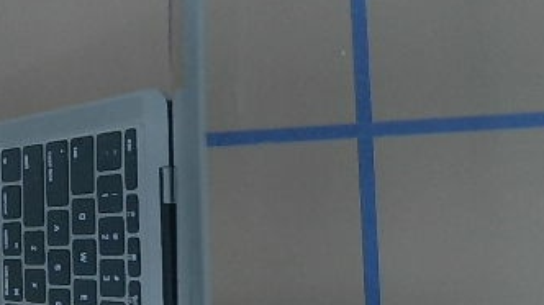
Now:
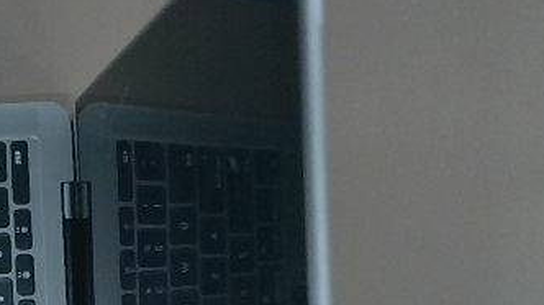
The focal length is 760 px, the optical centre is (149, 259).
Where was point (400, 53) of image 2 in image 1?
[430, 189]
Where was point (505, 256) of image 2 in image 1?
out of view
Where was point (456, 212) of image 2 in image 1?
[471, 286]
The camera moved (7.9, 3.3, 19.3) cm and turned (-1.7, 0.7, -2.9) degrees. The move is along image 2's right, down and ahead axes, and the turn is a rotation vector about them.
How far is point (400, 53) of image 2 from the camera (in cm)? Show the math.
Match in image 1: (430, 189)
Lens distortion: small
Corrected for the turn = (430, 189) rotated by (1.7, -0.7, 2.9) degrees = (424, 181)
Parallax in y = 181 - 53 = 128 px
Pixels from centre = 181 - 259 = -78 px
Depth = (focal length * move down - pixels from centre * move ahead) / parallax = (760 * 3.3 - (-78) * 19.3) / 128 = (2508 - (-1505.4)) / 128 = 4013.4 / 128 = 31.4 cm
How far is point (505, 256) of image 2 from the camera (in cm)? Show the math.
Match in image 1: out of view, so can't triangulate
Estimated depth ~ 31.1 cm
